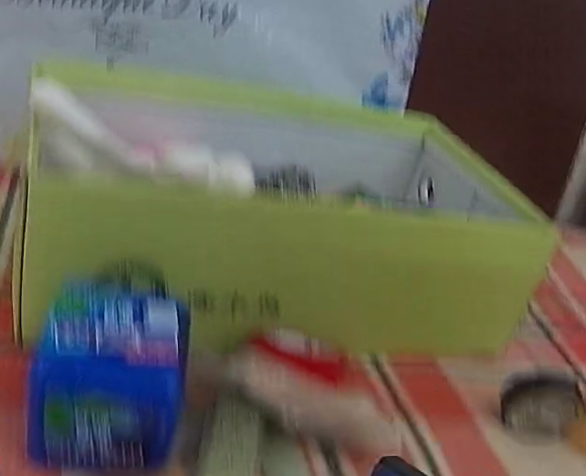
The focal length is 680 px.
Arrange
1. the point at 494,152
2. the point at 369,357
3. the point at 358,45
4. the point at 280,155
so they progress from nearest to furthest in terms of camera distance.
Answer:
the point at 369,357, the point at 280,155, the point at 358,45, the point at 494,152

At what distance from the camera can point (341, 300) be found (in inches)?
12.86

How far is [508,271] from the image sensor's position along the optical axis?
0.353m

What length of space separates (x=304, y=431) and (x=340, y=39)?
1.063 ft

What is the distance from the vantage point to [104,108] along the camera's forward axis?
0.394m

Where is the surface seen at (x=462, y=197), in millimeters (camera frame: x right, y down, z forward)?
(110, -27, 433)

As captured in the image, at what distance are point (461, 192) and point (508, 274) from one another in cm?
9.6

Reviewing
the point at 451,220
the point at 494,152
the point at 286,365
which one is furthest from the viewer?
the point at 494,152

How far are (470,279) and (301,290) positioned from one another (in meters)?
0.094

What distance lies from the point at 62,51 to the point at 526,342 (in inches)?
14.60

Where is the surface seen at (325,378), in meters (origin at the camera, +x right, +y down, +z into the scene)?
(0.015, 0.061, 0.291)

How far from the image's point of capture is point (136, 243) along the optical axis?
27.4 centimetres

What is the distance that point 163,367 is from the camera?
0.739ft

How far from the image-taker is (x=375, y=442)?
27.3 centimetres

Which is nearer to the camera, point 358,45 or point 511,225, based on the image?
point 511,225

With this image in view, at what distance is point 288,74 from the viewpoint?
0.508 m

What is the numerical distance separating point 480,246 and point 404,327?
58mm

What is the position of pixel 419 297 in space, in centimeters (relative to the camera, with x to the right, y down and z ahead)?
(6.5, 2.9, 34.2)

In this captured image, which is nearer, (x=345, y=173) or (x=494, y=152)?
(x=345, y=173)

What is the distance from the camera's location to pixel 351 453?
0.929 ft

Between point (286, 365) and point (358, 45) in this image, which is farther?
point (358, 45)

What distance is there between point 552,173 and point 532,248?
0.313 m

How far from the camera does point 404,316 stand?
0.347m
